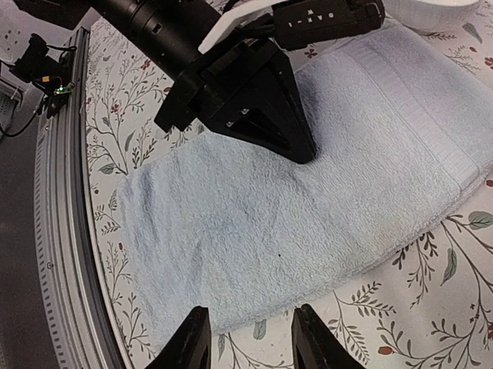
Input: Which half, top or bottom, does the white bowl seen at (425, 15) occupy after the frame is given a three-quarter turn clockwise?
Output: top
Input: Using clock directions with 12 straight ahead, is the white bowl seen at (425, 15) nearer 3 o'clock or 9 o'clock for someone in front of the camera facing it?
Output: 9 o'clock
